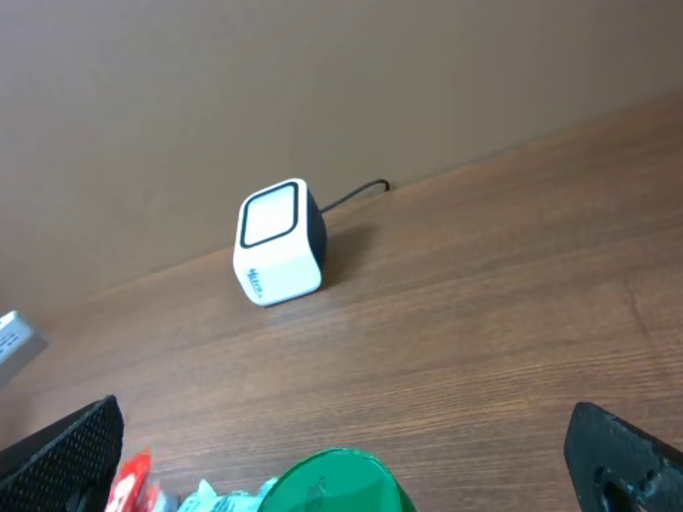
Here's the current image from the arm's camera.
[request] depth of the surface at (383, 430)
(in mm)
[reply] Maybe 304mm.
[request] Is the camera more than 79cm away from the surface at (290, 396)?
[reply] no
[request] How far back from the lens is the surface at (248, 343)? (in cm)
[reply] About 46.0cm from the camera.
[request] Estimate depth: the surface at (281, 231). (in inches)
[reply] The camera is 19.0in from the surface at (281, 231).
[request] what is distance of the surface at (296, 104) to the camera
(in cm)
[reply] 57.1cm or so.
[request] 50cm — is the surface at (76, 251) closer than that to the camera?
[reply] no
